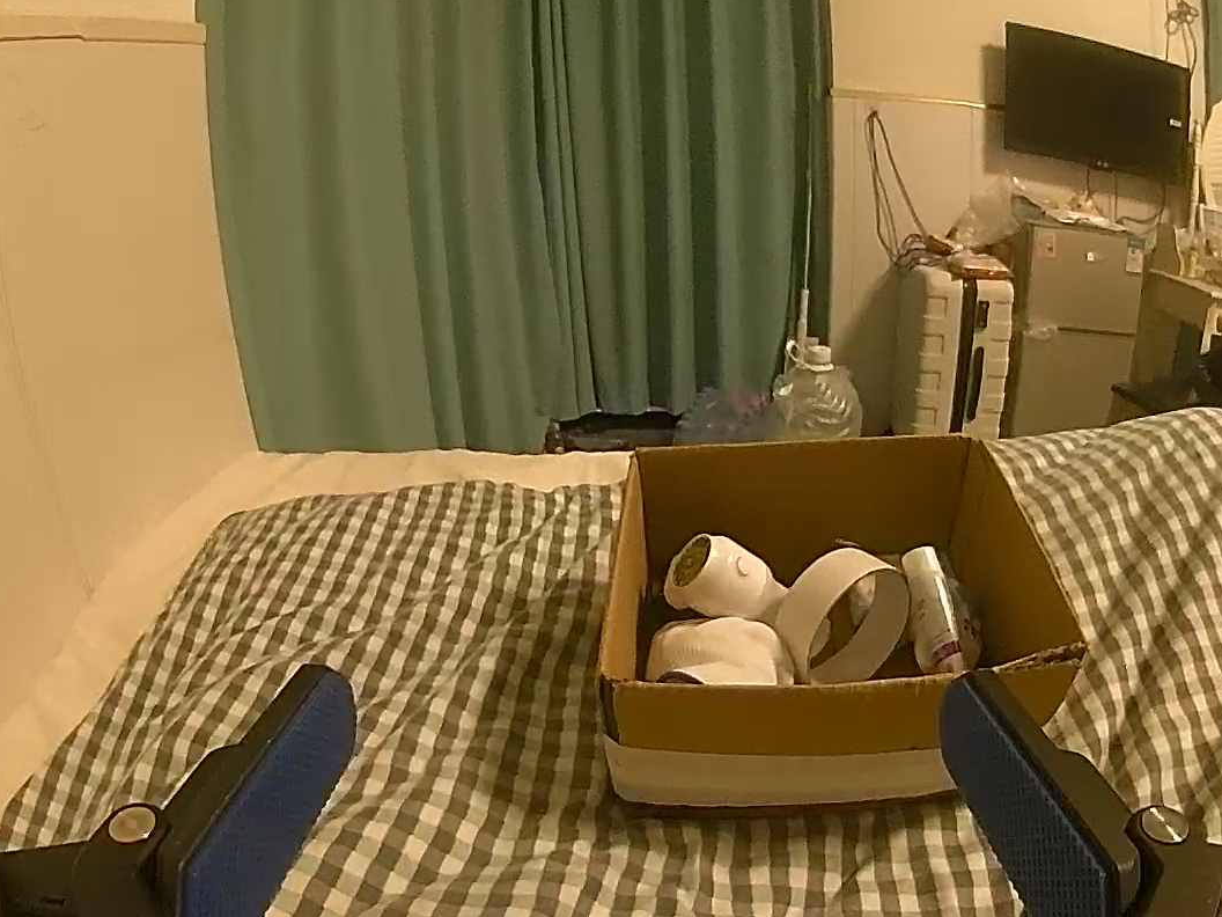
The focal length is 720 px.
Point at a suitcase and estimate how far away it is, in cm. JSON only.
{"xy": [947, 362], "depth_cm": 181.8}
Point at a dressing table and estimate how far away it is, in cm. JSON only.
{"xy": [1187, 291], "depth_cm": 166.1}
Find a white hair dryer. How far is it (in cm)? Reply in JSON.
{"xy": [721, 577], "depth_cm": 36.8}
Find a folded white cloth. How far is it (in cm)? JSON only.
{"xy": [715, 652], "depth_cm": 34.8}
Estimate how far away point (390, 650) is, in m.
0.409
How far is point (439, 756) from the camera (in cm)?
32.8
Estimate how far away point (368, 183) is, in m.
1.145
